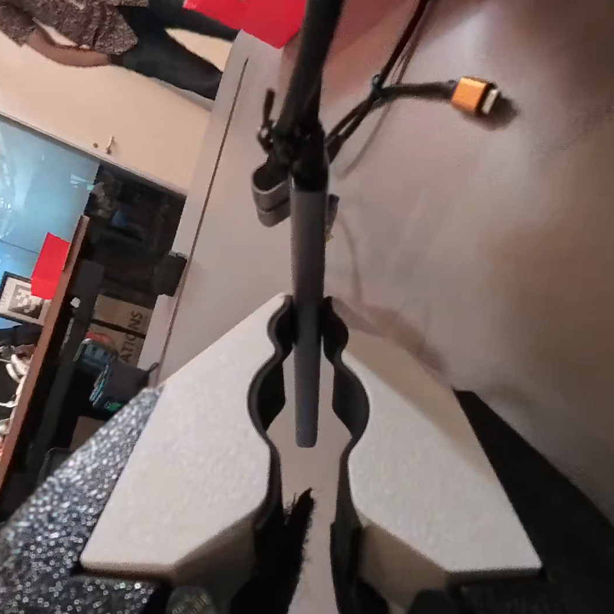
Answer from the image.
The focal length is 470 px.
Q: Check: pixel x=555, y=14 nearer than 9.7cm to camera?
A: no
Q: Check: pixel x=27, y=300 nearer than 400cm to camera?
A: yes
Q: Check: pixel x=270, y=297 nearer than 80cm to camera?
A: yes
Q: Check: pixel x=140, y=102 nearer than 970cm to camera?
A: yes
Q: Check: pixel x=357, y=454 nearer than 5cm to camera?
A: no
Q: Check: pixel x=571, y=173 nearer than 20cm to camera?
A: yes
